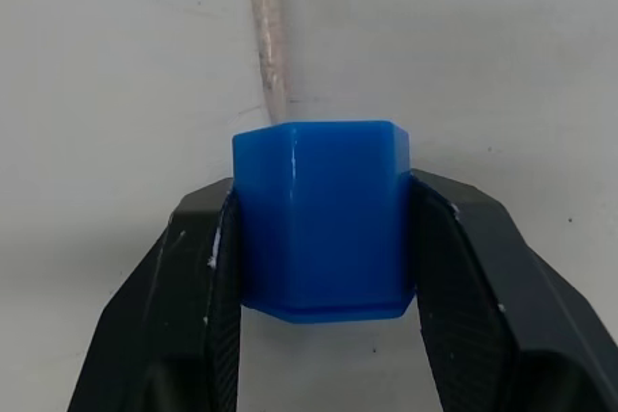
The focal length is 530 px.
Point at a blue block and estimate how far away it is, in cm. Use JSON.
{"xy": [320, 187], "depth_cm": 8.2}
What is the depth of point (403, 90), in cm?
11.1
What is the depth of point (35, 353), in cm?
10.5
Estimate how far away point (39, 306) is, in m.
0.106
